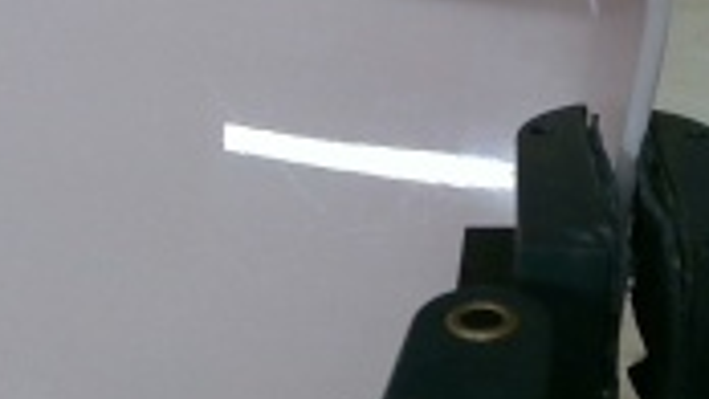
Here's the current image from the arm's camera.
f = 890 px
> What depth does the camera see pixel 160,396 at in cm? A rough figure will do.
Seen from the camera, pixel 160,396 lies at a depth of 20 centimetres.
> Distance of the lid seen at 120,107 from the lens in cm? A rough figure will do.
Relative to the camera, the lid seen at 120,107 sits at a depth of 21 centimetres.
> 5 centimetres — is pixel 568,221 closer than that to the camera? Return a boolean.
false
